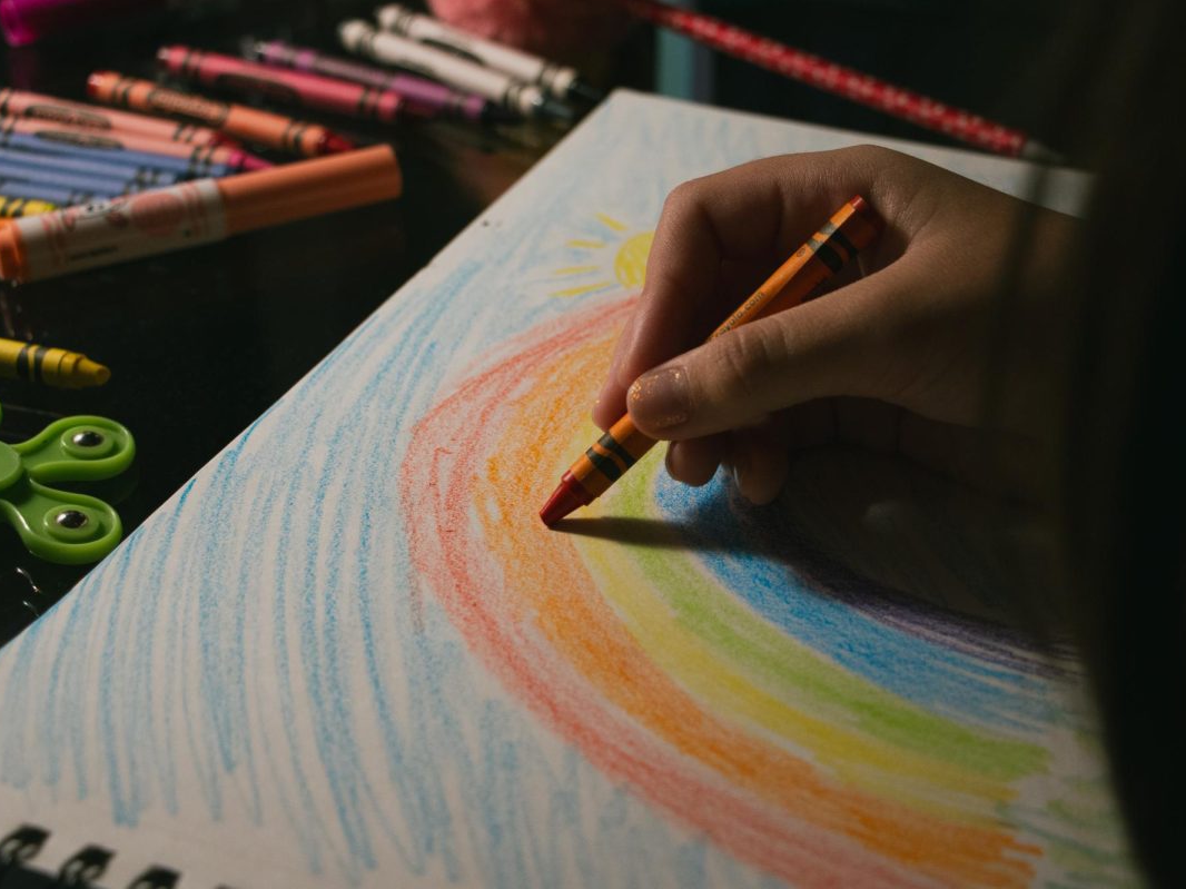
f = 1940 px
**Let me know the length of the purple crayon near (384, 81). (in centimeters) Roughly is fine.**
approx. 8 centimetres

**How long does the orange crayon in hand near (757, 306) measure from end to end? (in centimeters) Roughly is fine.**
approx. 10 centimetres

**What is the Euclidean distance between the blue crayon near (97, 151) and the pink crayon near (107, 141)? (in centimeters) Roughly is fine.**
approx. 1 centimetre

